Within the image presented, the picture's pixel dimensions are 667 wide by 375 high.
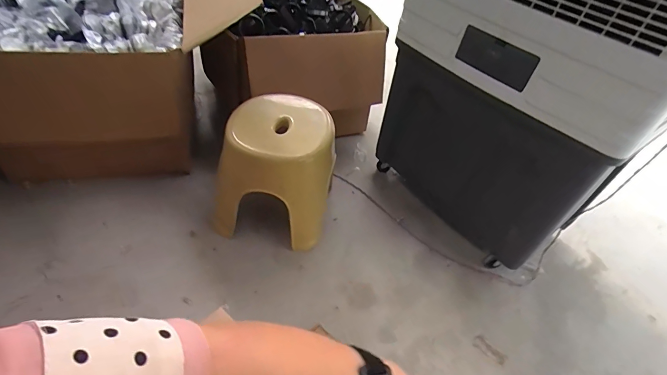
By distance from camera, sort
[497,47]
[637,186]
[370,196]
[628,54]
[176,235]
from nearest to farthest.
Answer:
[628,54] < [497,47] < [176,235] < [370,196] < [637,186]

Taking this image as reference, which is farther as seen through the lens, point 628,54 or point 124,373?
point 628,54

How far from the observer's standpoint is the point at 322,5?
1.285 metres

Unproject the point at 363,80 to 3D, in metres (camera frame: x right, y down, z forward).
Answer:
(0.102, -0.360, 1.246)

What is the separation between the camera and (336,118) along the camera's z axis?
1.296 metres

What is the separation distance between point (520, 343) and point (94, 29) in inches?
48.33

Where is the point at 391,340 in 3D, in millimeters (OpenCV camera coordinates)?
(128, 339, 815)

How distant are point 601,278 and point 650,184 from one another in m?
0.599

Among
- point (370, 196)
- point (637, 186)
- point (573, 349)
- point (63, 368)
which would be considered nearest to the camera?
point (63, 368)

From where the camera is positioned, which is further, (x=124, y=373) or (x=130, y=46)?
(x=130, y=46)

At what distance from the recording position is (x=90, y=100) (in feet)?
2.924

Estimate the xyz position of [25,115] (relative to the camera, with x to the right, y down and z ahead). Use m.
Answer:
(-0.742, -0.173, 0.892)

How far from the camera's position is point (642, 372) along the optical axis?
83.8 centimetres

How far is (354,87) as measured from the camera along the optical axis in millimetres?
1272

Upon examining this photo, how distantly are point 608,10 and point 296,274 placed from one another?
0.791 meters

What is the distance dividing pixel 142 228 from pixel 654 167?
1822 mm

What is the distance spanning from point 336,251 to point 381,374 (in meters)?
0.631

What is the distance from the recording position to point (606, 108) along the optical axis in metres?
0.631

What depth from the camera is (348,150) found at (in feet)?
4.347

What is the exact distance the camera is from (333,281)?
0.902 meters

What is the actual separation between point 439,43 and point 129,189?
90.5 cm

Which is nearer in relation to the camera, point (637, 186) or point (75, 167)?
point (75, 167)

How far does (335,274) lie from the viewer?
2.995 ft
